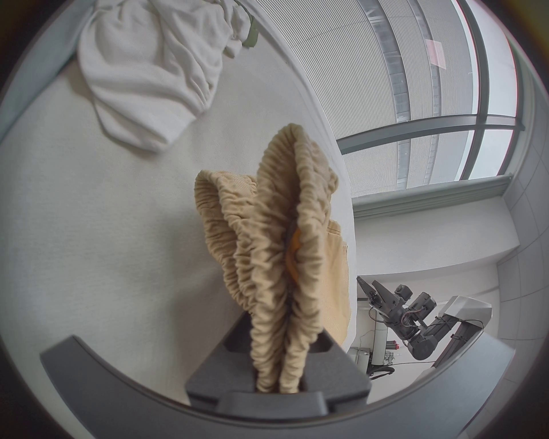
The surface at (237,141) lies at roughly 12.7 centimetres from the camera.
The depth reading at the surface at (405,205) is 142.4 centimetres.
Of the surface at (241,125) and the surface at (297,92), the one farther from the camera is the surface at (297,92).
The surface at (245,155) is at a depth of 13.4 centimetres.
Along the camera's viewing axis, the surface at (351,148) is 115.1 centimetres out.
